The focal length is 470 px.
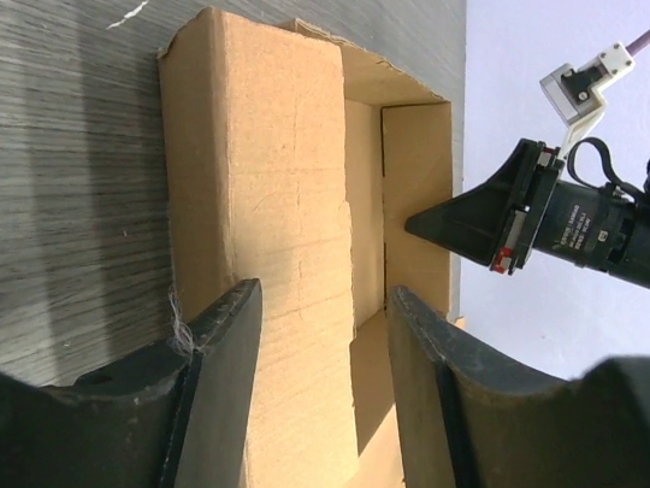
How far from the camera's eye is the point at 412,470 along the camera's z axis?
10.5 centimetres

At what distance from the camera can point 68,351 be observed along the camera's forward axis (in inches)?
6.09

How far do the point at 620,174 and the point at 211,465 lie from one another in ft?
2.609

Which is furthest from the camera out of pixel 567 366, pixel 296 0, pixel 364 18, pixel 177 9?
pixel 567 366

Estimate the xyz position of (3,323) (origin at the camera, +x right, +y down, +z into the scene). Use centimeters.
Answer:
(-9.3, 2.3, 13.5)

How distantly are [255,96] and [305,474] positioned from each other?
133mm

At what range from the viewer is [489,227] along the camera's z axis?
36.1cm

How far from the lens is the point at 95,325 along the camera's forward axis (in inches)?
6.43

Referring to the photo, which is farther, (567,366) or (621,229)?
(567,366)

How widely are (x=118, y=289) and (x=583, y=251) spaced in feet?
0.986

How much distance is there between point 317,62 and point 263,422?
12.4 cm

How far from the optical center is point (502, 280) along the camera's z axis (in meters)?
0.808

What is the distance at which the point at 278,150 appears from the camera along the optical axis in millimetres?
154

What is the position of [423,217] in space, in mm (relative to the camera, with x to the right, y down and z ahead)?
(81, -22, 388)

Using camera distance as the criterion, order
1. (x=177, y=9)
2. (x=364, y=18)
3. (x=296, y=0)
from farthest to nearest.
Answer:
(x=364, y=18)
(x=296, y=0)
(x=177, y=9)

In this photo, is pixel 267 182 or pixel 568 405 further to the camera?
pixel 267 182

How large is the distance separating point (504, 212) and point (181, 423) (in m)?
0.319

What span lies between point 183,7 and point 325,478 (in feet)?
0.649

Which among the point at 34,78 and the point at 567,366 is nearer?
the point at 34,78

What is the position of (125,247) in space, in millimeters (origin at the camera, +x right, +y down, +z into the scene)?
(-73, 1, 173)

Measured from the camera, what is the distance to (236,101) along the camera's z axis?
0.456ft

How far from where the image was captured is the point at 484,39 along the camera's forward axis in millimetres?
773

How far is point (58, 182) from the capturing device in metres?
0.148
